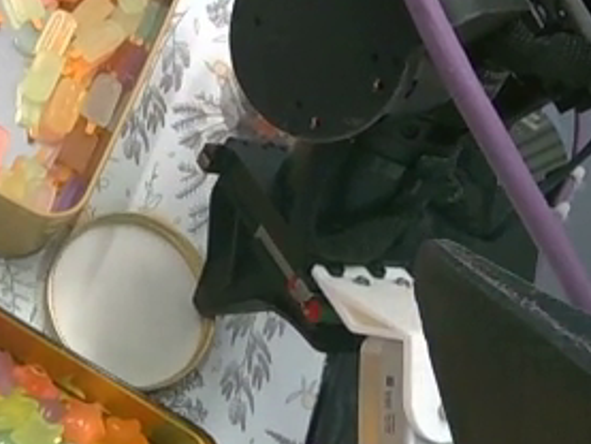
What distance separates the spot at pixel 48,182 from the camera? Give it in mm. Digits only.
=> 385
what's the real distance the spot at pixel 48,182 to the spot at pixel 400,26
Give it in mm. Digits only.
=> 225
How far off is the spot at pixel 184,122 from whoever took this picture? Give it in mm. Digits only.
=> 455
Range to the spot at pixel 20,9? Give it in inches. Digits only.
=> 16.0
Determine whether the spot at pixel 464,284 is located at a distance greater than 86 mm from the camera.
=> yes
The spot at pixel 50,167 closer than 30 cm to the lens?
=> no
